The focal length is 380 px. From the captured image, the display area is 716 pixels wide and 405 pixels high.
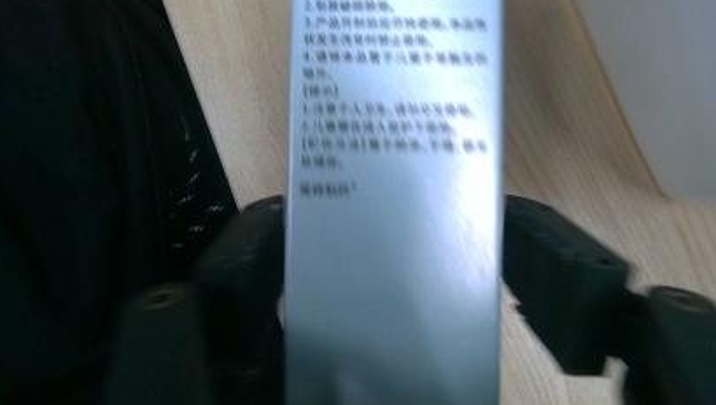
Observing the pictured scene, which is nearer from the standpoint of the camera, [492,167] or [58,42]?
[492,167]

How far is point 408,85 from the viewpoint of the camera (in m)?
0.060

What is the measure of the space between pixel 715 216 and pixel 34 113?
291mm

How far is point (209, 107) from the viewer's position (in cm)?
15.6

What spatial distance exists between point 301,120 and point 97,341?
168 millimetres

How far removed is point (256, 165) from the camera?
0.155m

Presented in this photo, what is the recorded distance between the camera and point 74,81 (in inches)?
6.81

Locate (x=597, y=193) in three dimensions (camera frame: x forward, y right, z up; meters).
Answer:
(0.147, 0.094, 0.003)

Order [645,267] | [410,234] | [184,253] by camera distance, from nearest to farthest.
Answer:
1. [410,234]
2. [645,267]
3. [184,253]

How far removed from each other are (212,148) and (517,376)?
0.155 metres

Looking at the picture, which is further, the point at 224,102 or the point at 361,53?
the point at 224,102

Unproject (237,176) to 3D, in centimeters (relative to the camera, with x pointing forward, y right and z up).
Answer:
(15.5, -4.9, 1.1)

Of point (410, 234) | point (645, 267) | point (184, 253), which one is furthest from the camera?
point (184, 253)

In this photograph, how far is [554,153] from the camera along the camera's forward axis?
0.486 feet

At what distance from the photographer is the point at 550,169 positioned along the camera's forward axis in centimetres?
14.8

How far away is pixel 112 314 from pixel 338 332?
15.4cm

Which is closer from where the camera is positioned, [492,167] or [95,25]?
[492,167]

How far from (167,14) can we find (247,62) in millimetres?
44

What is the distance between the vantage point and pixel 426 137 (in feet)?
0.197

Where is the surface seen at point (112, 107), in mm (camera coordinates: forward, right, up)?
(172, -111, 43)

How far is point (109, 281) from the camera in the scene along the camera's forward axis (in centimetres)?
17.0

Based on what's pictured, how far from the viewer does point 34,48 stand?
17.4cm
